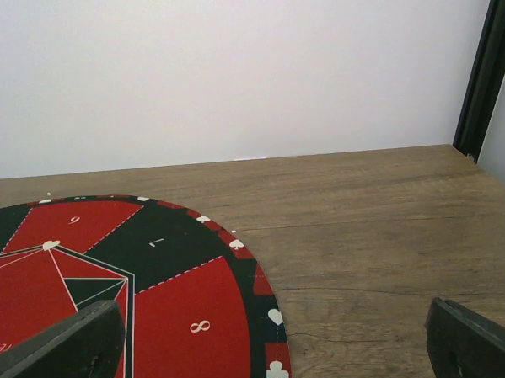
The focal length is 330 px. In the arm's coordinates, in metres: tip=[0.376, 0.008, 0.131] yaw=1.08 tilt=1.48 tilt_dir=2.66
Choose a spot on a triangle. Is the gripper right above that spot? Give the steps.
Triangle: pixel (72, 267)
Spot straight below the gripper: below the picture
Error right in the picture ≈ -0.190 m
Error up in the picture ≈ 0.158 m
Picture right, in the arm's axes = (cos(yaw), sin(yaw)) = (cos(1.08), sin(1.08)) = (0.471, 0.882)
Picture up, in the arm's axes = (-sin(yaw), cos(yaw)) = (-0.882, 0.471)
Move = error right × picture right + error up × picture up = -0.190 × (0.471, 0.882) + 0.158 × (-0.882, 0.471) = (-0.229, -0.093) m
New position = tip + move = (0.376, 0.008) + (-0.229, -0.093) = (0.147, -0.085) m
Distance to move = √((-0.229)² + (-0.093)²) = 0.247 m
Lined up (within 0.02 m)? 0.247 ≥ 0.02, so no
